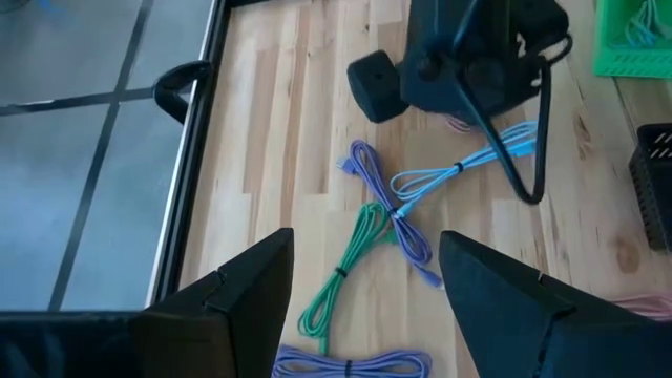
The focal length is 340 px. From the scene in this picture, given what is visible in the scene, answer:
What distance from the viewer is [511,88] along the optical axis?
0.801 feet

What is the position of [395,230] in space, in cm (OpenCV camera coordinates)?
(6.2, 4.2, 36.8)

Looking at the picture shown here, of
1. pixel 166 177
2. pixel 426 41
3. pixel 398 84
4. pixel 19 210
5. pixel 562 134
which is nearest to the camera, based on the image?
pixel 426 41

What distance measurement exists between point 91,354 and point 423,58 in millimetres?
201

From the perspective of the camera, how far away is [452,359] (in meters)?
0.319

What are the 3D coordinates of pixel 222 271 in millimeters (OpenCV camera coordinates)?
(-26, 18, 76)

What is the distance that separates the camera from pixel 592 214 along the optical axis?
0.326m

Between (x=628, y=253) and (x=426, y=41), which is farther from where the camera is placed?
(x=628, y=253)

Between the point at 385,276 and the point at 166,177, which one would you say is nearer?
the point at 385,276

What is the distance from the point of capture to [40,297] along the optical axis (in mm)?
1626

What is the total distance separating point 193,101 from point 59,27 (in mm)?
2883

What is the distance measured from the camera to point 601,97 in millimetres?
361

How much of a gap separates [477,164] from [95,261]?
1852mm

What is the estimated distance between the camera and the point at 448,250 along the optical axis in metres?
0.099

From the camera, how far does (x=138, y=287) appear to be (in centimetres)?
149.7

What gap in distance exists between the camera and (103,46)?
2.224m

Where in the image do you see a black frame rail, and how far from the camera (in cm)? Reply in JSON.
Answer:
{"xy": [189, 158], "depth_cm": 47.5}

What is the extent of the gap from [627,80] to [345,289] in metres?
0.376
